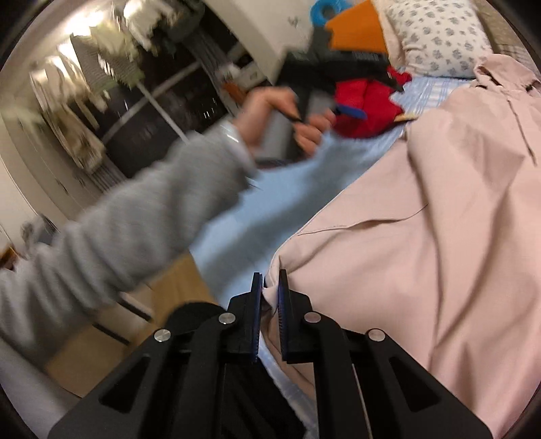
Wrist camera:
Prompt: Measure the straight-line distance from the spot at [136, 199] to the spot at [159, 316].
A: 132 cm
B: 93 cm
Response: A

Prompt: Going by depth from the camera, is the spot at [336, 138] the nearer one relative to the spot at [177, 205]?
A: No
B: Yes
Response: A

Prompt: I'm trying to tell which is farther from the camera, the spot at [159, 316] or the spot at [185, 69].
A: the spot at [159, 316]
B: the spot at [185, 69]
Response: B

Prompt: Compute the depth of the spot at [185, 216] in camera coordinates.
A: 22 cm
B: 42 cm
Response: A

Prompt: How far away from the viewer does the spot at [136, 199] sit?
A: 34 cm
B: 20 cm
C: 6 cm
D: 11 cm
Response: B

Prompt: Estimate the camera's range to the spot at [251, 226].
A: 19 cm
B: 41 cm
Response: B

